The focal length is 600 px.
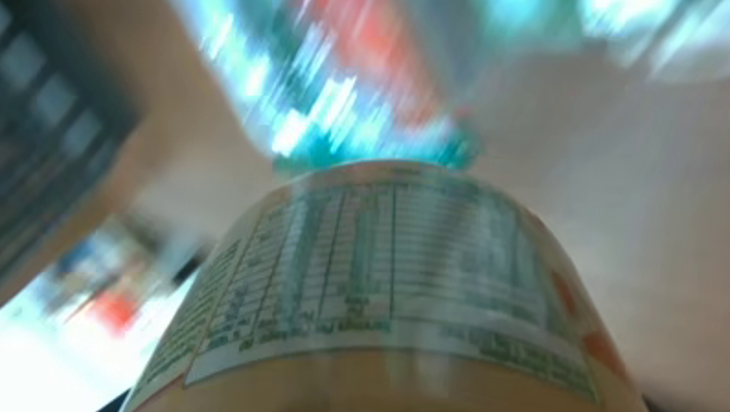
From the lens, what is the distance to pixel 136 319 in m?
2.216

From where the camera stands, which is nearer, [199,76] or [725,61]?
[725,61]

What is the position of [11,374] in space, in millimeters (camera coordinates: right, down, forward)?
(-1382, 659, 2385)

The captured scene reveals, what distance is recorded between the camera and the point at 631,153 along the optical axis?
208mm

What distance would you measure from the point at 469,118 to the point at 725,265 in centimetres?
11.2

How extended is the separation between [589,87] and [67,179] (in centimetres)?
43.3

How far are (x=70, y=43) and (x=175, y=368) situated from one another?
473mm

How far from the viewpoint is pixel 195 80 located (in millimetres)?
393

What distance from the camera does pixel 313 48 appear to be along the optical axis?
25.7 cm

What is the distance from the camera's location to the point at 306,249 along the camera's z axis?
7.8 centimetres

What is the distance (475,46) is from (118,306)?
2.282 m

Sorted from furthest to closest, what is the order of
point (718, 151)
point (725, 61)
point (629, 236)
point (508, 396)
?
point (629, 236) > point (718, 151) > point (725, 61) > point (508, 396)

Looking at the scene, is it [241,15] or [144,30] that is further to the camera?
[144,30]

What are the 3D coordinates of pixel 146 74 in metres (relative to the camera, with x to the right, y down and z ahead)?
(-0.160, -0.096, 0.438)

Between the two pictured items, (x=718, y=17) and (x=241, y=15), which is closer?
(x=718, y=17)

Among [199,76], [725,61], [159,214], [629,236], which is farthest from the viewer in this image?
[159,214]

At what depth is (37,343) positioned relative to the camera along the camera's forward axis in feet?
7.928

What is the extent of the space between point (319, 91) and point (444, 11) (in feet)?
0.382

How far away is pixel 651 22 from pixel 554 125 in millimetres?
85

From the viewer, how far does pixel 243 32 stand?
28.6 centimetres

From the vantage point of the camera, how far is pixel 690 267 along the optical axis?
9.02 inches

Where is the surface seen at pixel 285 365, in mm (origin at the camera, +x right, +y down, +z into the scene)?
(-8, 16, 63)

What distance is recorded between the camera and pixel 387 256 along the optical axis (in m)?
0.074
